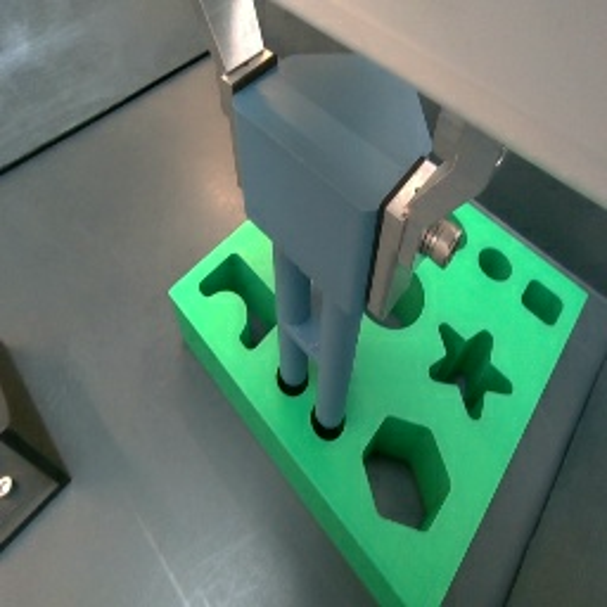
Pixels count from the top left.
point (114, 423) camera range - 28.1 cm
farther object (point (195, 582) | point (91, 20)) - Point (91, 20)
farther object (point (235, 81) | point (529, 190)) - Point (529, 190)
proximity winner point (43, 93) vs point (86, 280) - Point (86, 280)
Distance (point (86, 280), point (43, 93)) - 20.8 cm
